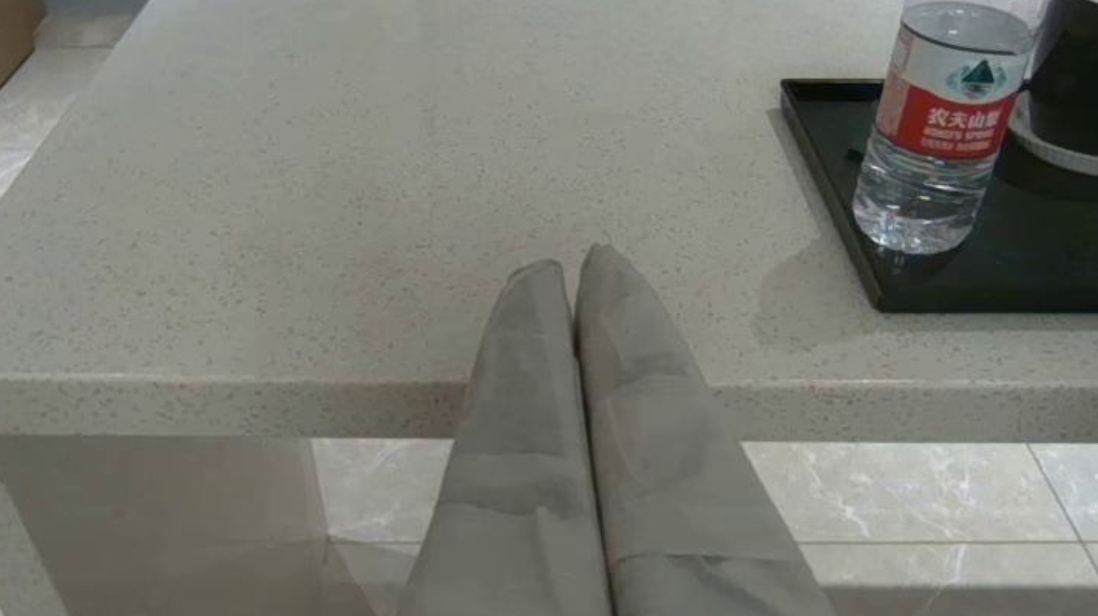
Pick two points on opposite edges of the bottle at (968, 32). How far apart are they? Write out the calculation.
Physical span ≈ 6.0 cm
Opposite edges: (902, 14), (1030, 50)
Span in pixels = √((1030 - 902)² + (50 - 14)²) = 133 px
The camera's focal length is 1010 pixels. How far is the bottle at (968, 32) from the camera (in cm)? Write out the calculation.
Depth = focal length × physical span / span in pixels = 1010 × 6.0 / 133 = 45.6 cm
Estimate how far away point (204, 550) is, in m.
0.879
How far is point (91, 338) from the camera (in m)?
0.499
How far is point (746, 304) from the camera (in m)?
0.527
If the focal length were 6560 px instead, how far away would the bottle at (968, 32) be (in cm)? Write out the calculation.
Depth = focal length × physical span / span in pixels = 6560 × 6.0 / 133 = 295.9 cm
